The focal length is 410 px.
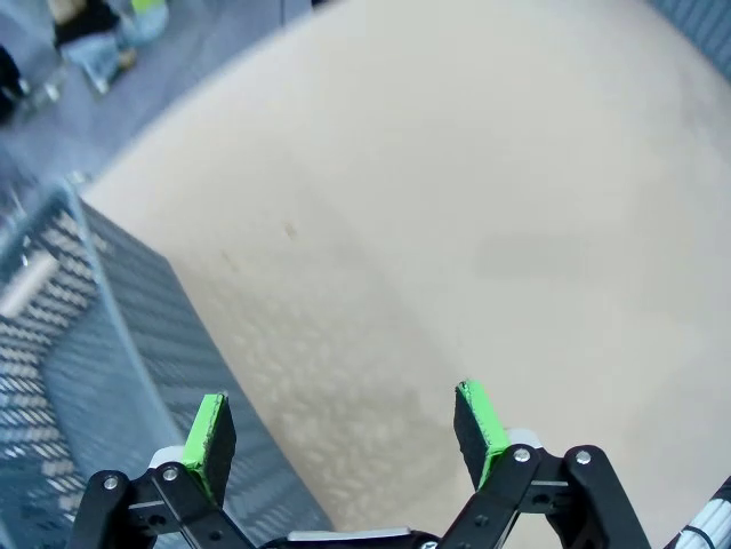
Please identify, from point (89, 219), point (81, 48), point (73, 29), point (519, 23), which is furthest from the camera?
point (81, 48)

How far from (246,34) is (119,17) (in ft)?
2.173

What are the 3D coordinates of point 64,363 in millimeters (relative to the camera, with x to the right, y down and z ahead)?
(-295, 86, 324)

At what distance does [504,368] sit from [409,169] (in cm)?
16.9

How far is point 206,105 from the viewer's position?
36.2 cm

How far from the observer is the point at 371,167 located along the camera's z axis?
12.80 inches

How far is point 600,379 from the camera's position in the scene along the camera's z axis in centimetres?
26.9

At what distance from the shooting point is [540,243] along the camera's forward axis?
0.296m

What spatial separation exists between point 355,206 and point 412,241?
0.053m

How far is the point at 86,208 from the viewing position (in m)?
0.218

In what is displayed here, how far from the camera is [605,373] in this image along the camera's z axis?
26.9 centimetres

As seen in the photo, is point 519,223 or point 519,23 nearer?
point 519,223

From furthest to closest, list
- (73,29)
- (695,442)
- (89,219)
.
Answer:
(73,29) > (695,442) > (89,219)

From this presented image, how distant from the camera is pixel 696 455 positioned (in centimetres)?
24.0

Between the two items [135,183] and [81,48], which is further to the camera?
[81,48]

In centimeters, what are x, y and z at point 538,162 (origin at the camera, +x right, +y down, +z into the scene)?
(14.2, -9.2, 30.9)

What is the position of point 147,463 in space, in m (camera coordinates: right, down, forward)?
(-0.185, 0.160, 0.293)

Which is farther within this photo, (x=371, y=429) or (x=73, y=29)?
(x=73, y=29)

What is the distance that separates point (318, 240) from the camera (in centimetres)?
31.8

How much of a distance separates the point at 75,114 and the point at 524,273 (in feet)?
7.028

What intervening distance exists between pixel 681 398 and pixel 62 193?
483 mm

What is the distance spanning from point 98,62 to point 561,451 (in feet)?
6.990

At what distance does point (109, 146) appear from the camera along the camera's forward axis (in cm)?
146.5
